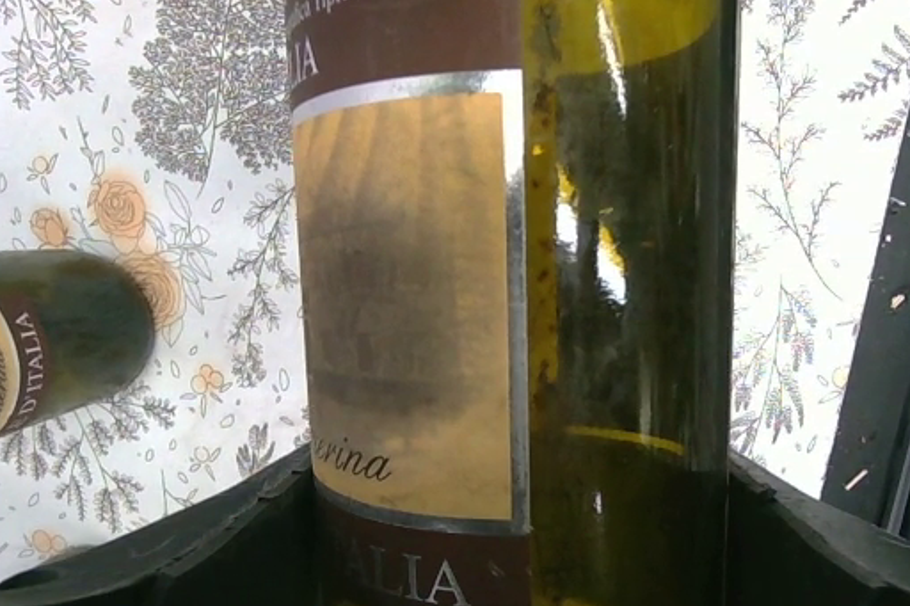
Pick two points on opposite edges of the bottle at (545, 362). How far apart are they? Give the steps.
Physical size ≈ 6.4 cm
Edges: (308, 362), (727, 362)
Size in the image = 727 - 308 = 419 px
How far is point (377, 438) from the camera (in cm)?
9.5
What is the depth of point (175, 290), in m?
0.336
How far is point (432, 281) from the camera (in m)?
0.088
